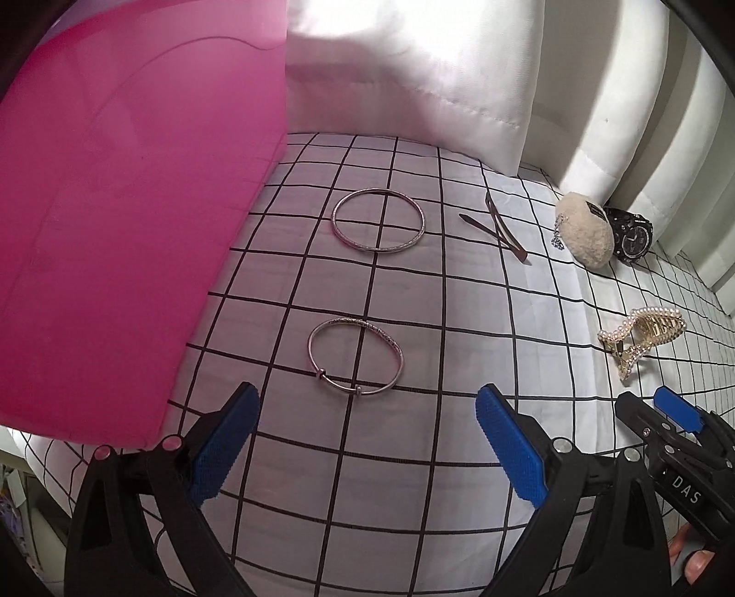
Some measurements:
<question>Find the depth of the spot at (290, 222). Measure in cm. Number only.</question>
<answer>20.3</answer>
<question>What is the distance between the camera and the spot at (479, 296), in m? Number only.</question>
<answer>0.176</answer>
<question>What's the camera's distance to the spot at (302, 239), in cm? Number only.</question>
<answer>19.5</answer>
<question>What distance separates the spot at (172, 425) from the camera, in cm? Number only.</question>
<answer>12.6</answer>
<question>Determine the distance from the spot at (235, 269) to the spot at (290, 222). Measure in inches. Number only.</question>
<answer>2.2</answer>
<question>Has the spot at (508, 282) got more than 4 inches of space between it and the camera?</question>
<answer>Yep.</answer>
